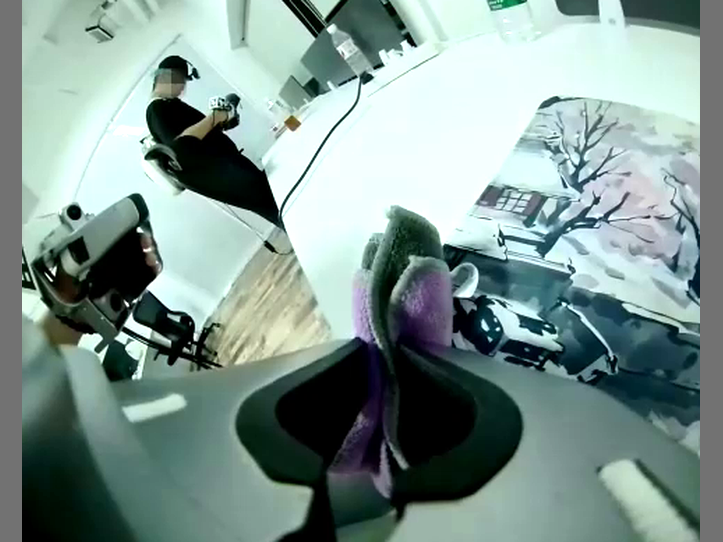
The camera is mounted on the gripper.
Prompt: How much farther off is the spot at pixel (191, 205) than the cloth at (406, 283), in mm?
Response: ~2055 mm

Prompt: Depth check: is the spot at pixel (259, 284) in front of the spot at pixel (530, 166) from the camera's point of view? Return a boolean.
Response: False

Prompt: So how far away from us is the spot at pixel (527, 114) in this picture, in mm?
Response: ~122 mm

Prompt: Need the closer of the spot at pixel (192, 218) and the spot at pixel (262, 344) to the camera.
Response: The spot at pixel (262, 344)

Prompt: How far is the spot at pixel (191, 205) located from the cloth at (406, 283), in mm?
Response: ~3033 mm

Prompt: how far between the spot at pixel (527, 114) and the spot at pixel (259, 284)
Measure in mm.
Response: ~2522 mm

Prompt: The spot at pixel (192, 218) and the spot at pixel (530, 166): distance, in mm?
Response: ~3127 mm

